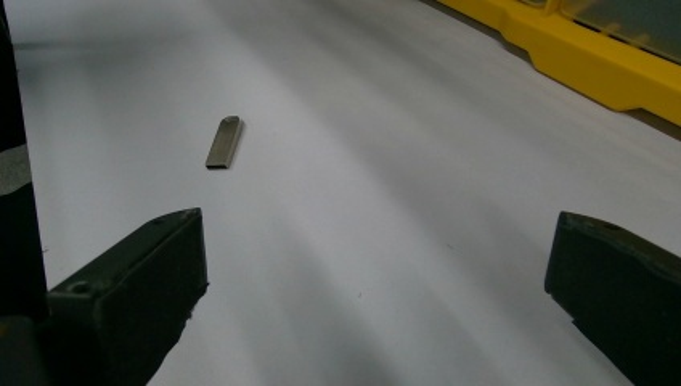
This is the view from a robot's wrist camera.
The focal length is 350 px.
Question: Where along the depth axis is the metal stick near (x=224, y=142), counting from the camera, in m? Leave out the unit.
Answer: 0.200

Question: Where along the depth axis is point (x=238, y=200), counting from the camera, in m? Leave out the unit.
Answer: 0.179

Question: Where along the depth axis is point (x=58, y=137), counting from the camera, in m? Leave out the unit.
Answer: 0.229

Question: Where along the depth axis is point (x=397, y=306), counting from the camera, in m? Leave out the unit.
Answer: 0.137

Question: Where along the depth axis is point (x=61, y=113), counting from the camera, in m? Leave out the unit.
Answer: 0.245

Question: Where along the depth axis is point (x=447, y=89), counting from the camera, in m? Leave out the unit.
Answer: 0.203

